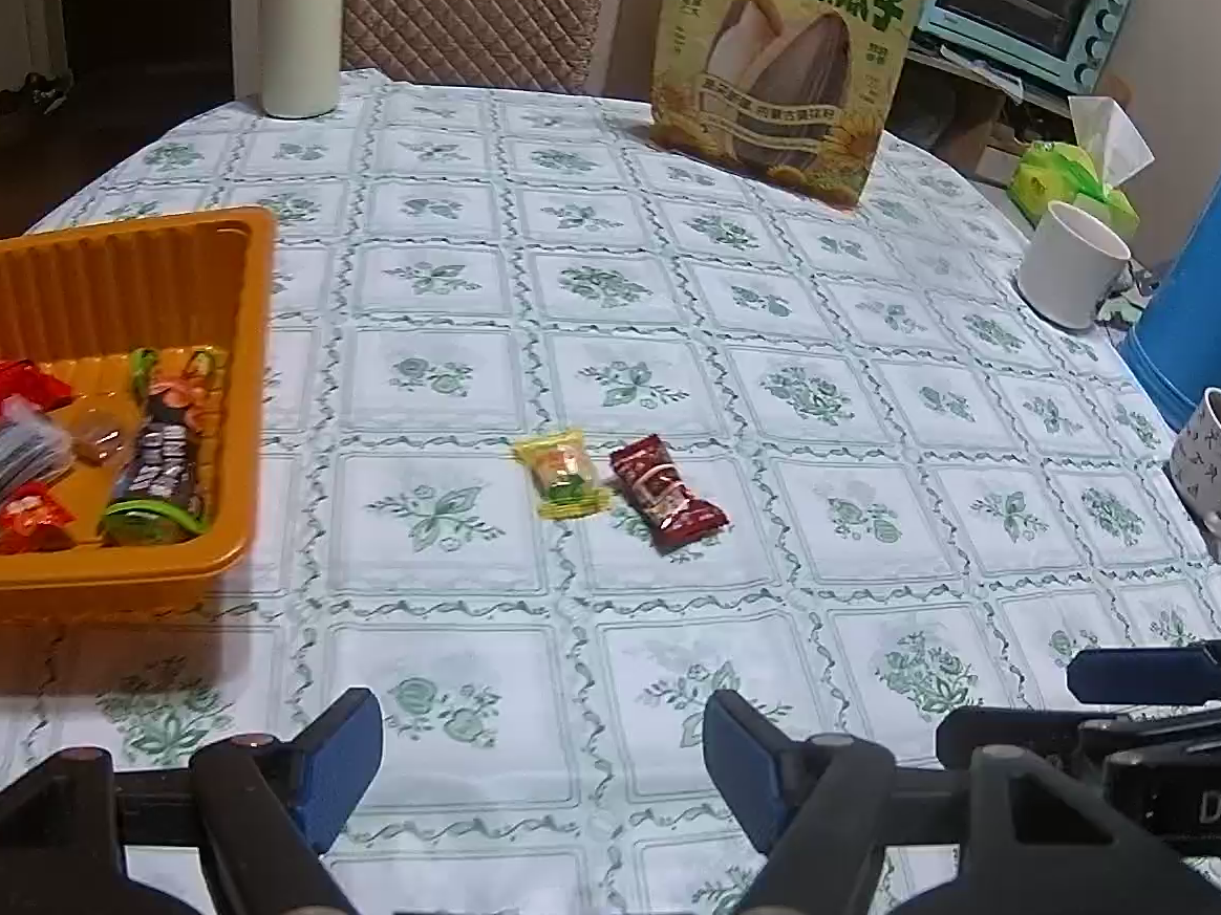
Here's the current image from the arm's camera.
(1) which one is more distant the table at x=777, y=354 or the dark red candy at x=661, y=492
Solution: Looking at the table at x=777, y=354 and the dark red candy at x=661, y=492, the one further back is the table.
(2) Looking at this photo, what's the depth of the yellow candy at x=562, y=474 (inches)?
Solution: Relative to the camera, the yellow candy at x=562, y=474 sits at a depth of 13.0 inches.
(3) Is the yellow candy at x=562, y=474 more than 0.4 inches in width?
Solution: yep
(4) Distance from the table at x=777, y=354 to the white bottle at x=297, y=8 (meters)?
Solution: The estimated distance from the table at x=777, y=354 to the white bottle at x=297, y=8 is 0.449 meters.
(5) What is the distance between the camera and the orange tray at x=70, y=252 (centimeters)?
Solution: Along the camera's viewing axis, the orange tray at x=70, y=252 is 31.6 centimeters out.
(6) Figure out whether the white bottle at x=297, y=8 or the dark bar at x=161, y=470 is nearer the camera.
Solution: Between the white bottle at x=297, y=8 and the dark bar at x=161, y=470, the nearer to the camera turns out to be the dark bar.
